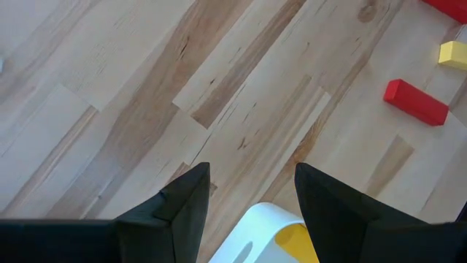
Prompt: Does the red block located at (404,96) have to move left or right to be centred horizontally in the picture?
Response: Left.

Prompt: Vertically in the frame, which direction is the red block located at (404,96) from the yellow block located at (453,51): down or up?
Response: Down.

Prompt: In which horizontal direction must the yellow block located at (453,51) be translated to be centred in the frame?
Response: Left.

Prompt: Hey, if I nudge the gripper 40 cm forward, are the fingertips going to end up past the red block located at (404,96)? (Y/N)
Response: Y.

